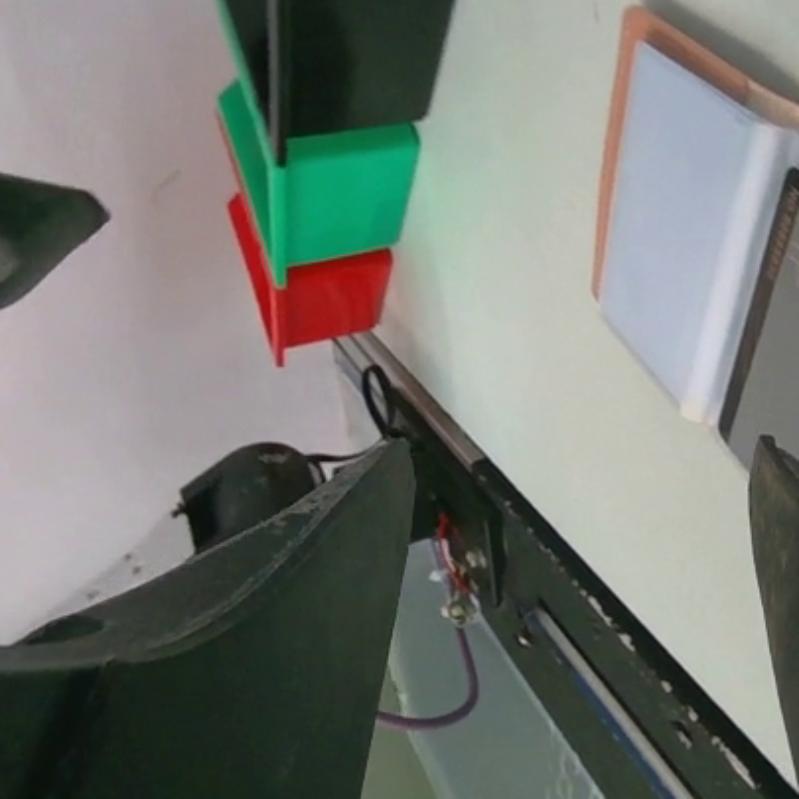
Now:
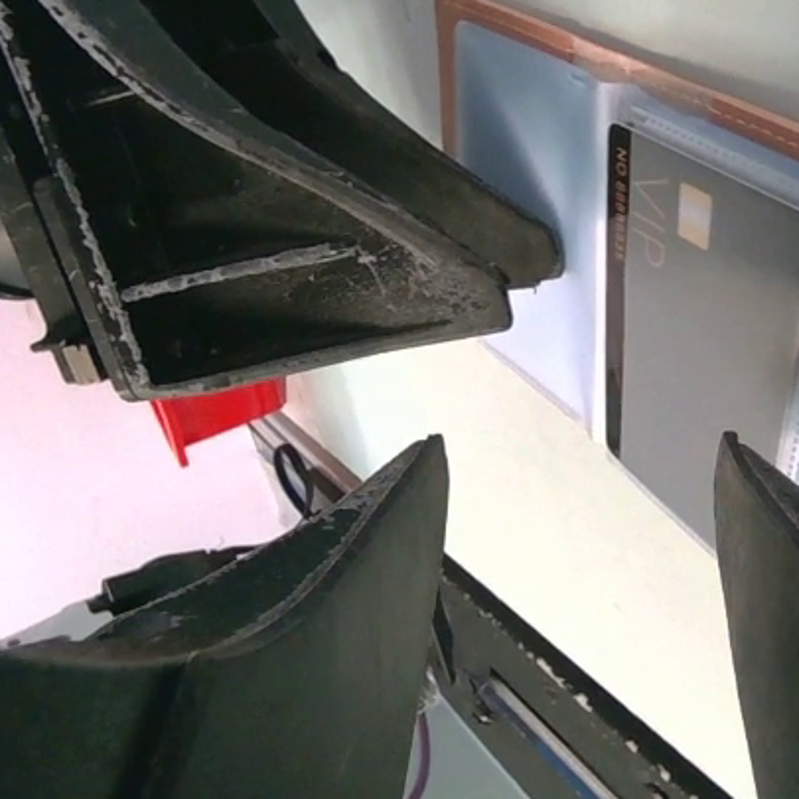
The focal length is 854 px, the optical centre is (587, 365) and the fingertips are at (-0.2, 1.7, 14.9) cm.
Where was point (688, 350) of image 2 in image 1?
out of view
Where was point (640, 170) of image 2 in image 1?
out of view
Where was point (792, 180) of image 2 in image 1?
out of view
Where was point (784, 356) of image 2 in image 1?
out of view
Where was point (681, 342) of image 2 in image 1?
out of view
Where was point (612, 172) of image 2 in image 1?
[781, 206]
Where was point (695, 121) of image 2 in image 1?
out of view
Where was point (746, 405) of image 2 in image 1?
out of view
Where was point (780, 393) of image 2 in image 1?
out of view
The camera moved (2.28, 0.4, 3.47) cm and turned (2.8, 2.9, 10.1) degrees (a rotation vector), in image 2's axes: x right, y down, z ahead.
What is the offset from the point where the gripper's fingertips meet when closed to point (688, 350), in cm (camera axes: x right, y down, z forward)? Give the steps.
In image 1: out of view, so can't triangulate
Estimated depth ~ 17.2 cm
Right of the camera = (x - centre x) * depth / focal length = (688 - 587) * 17.2 / 854 = 2.0 cm
Down from the camera = (y - centre y) * depth / focal length = (350 - 365) * 17.2 / 854 = -0.3 cm
From the fingertips = (right, down, depth) - fingertips = (2.0, -0.3, 17.2) - (-0.2, 1.7, 14.9) = (2.2, -2.0, 2.3) cm
Is that point where the fingertips would close? no
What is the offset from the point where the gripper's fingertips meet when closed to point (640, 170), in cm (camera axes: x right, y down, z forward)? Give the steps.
In image 1: out of view, so can't triangulate
Estimated depth ~ 16.4 cm
Right of the camera = (x - centre x) * depth / focal length = (640 - 587) * 16.4 / 854 = 1.0 cm
Down from the camera = (y - centre y) * depth / focal length = (170 - 365) * 16.4 / 854 = -3.7 cm
From the fingertips = (right, down, depth) - fingertips = (1.0, -3.7, 16.4) - (-0.2, 1.7, 14.9) = (1.2, -5.4, 1.5) cm
Is that point where the fingertips would close? no
